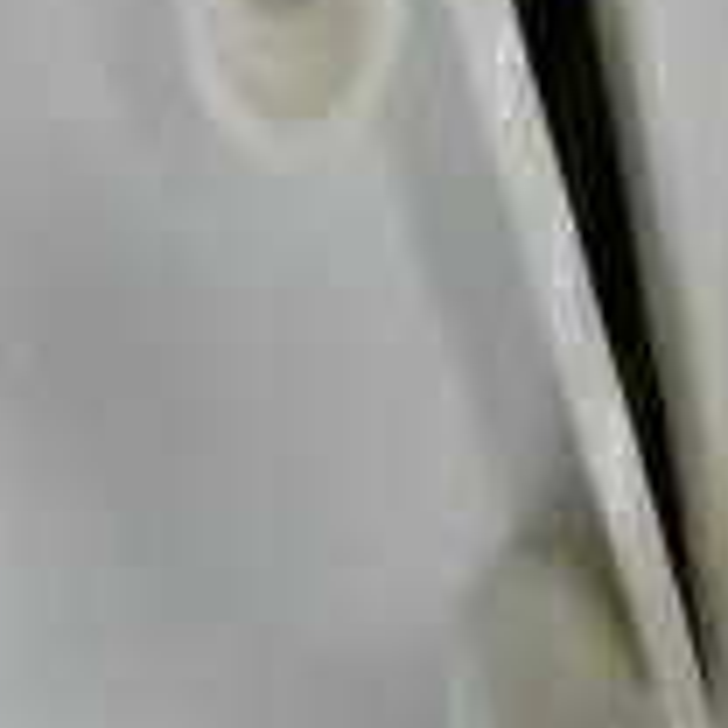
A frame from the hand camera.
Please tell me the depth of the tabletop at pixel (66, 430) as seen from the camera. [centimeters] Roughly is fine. 20 centimeters, roughly.
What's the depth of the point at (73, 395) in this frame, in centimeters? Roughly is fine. Maybe 19 centimeters.
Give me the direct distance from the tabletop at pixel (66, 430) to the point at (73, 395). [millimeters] About 4 millimeters, straight-line.
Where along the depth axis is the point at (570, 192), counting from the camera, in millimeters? The point at (570, 192) sits about 200 millimeters away.
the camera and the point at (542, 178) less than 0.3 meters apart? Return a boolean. True
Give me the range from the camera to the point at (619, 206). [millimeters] 202 millimeters from the camera.
